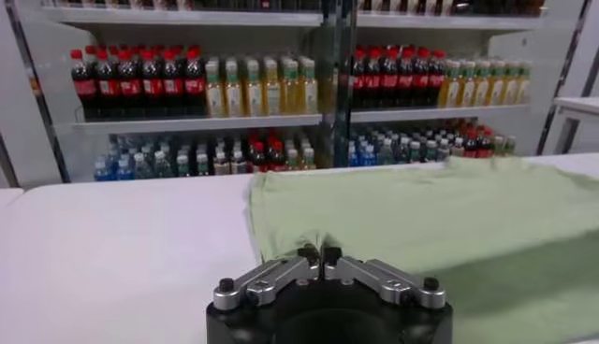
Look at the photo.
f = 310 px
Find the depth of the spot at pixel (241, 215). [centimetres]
40.0

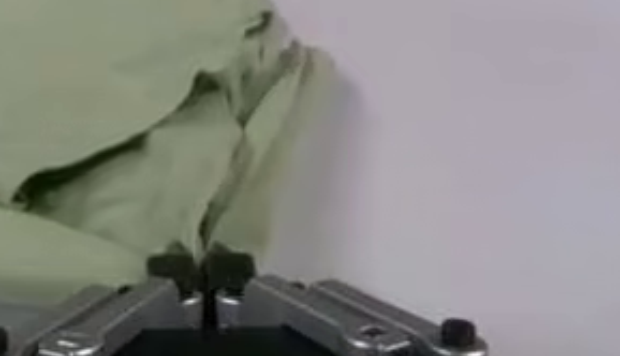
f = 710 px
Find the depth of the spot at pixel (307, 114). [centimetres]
35.6

